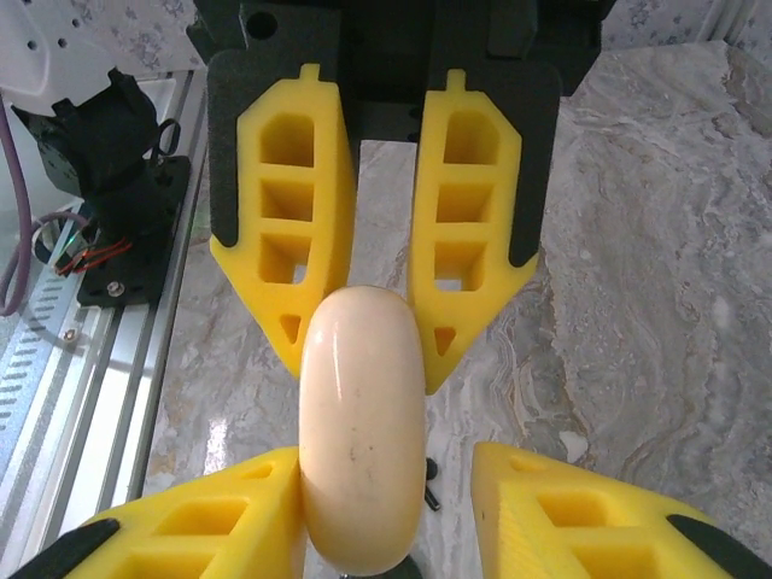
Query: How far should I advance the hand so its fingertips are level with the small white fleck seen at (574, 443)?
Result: approx. 17.5 cm
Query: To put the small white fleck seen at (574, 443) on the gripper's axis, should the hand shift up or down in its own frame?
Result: down
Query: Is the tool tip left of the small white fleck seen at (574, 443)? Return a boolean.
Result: true
